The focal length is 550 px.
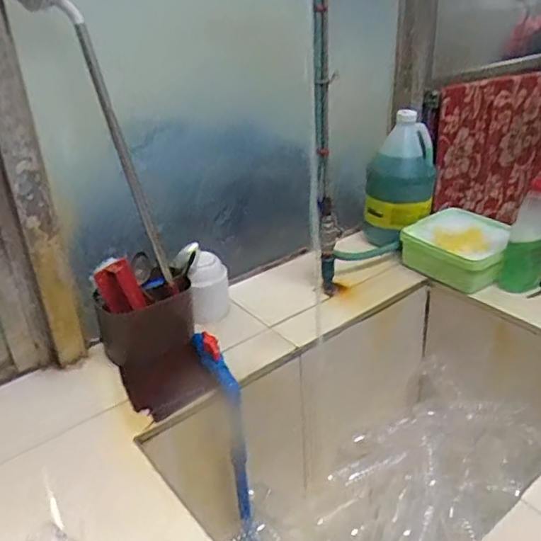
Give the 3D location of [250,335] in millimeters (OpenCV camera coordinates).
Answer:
(-37, 119, 1015)

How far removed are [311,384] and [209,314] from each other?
0.965 feet

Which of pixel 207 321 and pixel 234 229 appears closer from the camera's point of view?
pixel 207 321

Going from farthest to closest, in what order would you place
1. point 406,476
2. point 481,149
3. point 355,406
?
point 481,149
point 355,406
point 406,476

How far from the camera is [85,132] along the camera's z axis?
0.84 metres

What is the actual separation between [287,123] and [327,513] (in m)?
0.76

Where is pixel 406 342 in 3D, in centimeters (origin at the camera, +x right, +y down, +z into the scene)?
(29.5, 15.7, 120.8)

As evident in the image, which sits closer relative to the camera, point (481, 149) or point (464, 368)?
point (464, 368)

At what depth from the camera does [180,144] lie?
1.12 m

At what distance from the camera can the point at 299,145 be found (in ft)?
3.54

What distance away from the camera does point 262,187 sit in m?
1.17

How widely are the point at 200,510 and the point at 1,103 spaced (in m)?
0.69

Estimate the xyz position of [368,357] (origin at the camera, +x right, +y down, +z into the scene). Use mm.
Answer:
(215, 190, 1213)

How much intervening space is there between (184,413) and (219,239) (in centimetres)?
50.2

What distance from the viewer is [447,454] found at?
44.72 inches

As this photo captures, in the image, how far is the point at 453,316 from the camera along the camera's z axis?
3.792 ft

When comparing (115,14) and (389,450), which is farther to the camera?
(389,450)

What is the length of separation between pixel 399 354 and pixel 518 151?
992 mm

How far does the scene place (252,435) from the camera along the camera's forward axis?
109.0 cm

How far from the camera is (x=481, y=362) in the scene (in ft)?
3.92

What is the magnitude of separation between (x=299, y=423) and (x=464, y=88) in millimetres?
952

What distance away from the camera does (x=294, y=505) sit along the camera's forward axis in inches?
42.55

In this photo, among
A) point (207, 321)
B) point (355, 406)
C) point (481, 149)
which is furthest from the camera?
point (481, 149)
